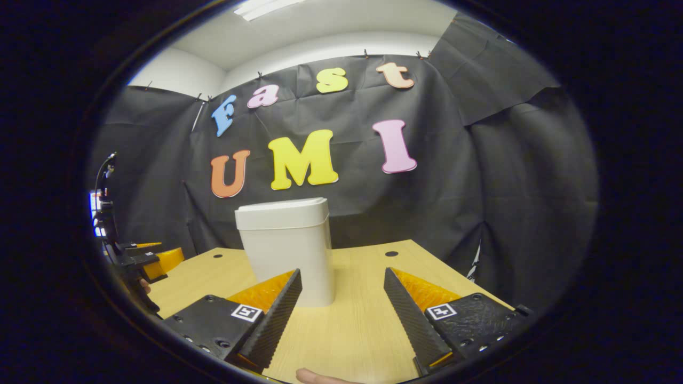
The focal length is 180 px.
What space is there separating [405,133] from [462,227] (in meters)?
0.63

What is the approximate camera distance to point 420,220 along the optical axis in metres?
0.77

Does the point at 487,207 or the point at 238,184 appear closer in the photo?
the point at 487,207

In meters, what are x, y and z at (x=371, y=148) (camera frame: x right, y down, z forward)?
(0.133, -0.261, 0.774)

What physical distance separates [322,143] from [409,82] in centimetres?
66.7

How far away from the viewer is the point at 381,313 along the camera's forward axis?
0.30 meters

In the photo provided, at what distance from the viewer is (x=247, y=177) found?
0.84m

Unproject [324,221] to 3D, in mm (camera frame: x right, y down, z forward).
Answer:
(-41, 58, 355)

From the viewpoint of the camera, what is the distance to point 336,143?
80.5cm

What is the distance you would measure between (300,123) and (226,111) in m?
0.65

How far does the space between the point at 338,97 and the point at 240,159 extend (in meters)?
0.69

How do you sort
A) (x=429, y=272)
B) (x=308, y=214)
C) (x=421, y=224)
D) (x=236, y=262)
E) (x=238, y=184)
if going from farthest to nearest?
(x=238, y=184) → (x=421, y=224) → (x=236, y=262) → (x=429, y=272) → (x=308, y=214)

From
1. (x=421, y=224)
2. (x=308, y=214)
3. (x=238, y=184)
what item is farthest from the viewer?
(x=238, y=184)

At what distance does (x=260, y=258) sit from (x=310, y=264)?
115 millimetres

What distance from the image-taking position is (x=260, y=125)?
0.85m

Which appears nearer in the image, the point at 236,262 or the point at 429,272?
the point at 429,272

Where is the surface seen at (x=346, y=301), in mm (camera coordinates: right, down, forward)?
(6, 308, 364)

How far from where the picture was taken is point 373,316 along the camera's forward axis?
0.29m

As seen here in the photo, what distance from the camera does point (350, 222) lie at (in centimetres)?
79.4

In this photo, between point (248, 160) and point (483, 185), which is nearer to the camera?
point (483, 185)

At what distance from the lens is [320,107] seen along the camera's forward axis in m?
0.82

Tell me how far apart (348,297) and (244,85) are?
5.178ft

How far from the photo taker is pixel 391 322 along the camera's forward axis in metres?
0.26
